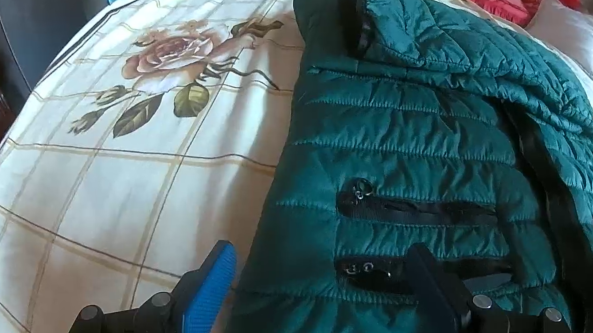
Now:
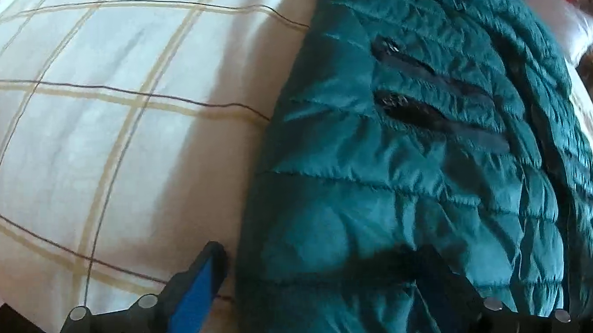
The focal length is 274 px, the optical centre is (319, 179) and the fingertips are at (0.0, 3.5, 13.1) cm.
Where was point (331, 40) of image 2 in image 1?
[286, 209]
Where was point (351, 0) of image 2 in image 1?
[317, 134]
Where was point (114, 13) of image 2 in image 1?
[107, 166]
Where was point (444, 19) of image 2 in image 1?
[436, 115]
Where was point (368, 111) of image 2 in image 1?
[325, 290]
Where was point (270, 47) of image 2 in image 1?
[241, 205]
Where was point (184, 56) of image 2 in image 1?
[165, 223]
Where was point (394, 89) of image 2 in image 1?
[361, 251]
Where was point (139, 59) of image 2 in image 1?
[131, 225]
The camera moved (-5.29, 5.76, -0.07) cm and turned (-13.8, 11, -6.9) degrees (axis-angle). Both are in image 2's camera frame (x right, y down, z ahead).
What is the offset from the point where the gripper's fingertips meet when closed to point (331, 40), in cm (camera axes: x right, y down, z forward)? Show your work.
In image 1: (286, 209)
Lens distortion: noticeable, but triangulation still works here
Corrected for the turn = (286, 209) rotated by (13.8, -11, 6.9) degrees = (231, 135)
Parallax in x = 231 - 331 = -100 px
Pixels from centre = 231 - 319 = -88 px
Depth = (focal length · move right - pixels from centre · move ahead) / parallax = (274 · (-5.29) - (-88) · (-0.07)) / (-100) = (-1449.46 - 6.16) / (-100) = -1455.62 / (-100) = 14.6 cm
Right of the camera ≈ 0.7 cm
Down from the camera ≈ -8.2 cm
Offset = (right, down, depth) - fingertips = (0.7, -8.2, 14.6) - (0.0, 3.5, 13.1) = (0.7, -11.7, 1.5) cm
Between the fingers? no
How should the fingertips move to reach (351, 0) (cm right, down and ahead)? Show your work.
In image 1: (317, 134)
Lens distortion: too large to triangulate
Depth ≈ 17.7 cm
Right of the camera ≈ 2.4 cm
Down from the camera ≈ -13.7 cm
Offset = (right, down, depth) - fingertips = (2.4, -13.7, 17.7) - (0.0, 3.5, 13.1) = (2.4, -17.2, 4.6) cm
Between the fingers? no
